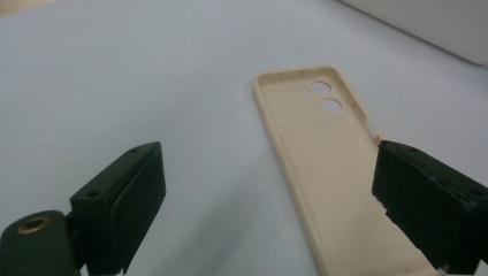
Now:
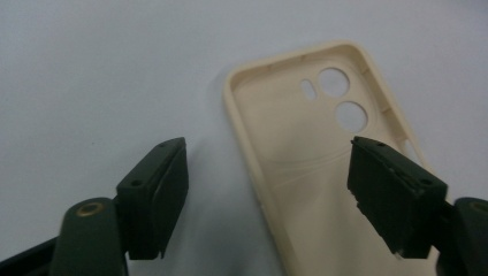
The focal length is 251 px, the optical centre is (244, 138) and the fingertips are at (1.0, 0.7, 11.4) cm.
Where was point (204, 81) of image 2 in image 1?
[243, 80]
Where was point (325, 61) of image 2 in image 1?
[315, 77]
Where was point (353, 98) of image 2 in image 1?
[333, 97]
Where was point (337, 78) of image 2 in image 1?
[323, 87]
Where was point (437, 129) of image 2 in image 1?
[389, 117]
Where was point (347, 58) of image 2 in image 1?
[329, 76]
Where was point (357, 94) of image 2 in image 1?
[335, 95]
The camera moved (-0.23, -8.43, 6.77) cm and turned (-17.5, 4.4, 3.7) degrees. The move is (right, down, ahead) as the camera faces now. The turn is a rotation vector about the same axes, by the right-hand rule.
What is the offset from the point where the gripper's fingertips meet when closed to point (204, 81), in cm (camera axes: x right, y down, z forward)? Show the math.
Match in image 1: (243, 80)
Lens distortion: small
Without the rotation = (243, 80) rotated by (17.5, -4.4, -3.7) degrees = (215, -9)
Shift in y = -9 - 81 = -90 px
Pixels from centre = -9 - 138 = -147 px
Depth = (focal length * move down - pixels from centre * move ahead) / shift = (251 * (-8.43) - (-147) * 6.77) / (-90) = (-2115.93 - (-995.19)) / (-90) = -1120.74 / (-90) = 12.5 cm
Right of the camera = (x - centre x) * depth / focal length = (204 - 244) * 12.5 / 251 = -2.0 cm
Down from the camera = (y - centre y) * depth / focal length = (81 - 138) * 12.5 / 251 = -2.8 cm
Offset = (right, down, depth) - fingertips = (-2.0, -2.8, 12.5) - (1.0, 0.7, 11.4) = (-3.0, -3.5, 1.1) cm
Is that point where the fingertips would close? no
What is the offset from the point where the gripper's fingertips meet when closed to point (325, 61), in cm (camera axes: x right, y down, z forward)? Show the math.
Match in image 1: (315, 77)
Lens distortion: small
Without the rotation = (315, 77) rotated by (17.5, -4.4, -3.7) degrees = (295, -16)
Shift in y = -16 - 61 = -77 px
Pixels from centre = -16 - 138 = -154 px
Depth = (focal length * move down - pixels from centre * move ahead) / shift = (251 * (-8.43) - (-154) * 6.77) / (-77) = (-2115.93 - (-1042.58)) / (-77) = -1073.35 / (-77) = 13.9 cm
Right of the camera = (x - centre x) * depth / focal length = (325 - 244) * 13.9 / 251 = 4.5 cm
Down from the camera = (y - centre y) * depth / focal length = (61 - 138) * 13.9 / 251 = -4.3 cm
Offset = (right, down, depth) - fingertips = (4.5, -4.3, 13.9) - (1.0, 0.7, 11.4) = (3.5, -5.0, 2.5) cm
Is that point where the fingertips would close? no
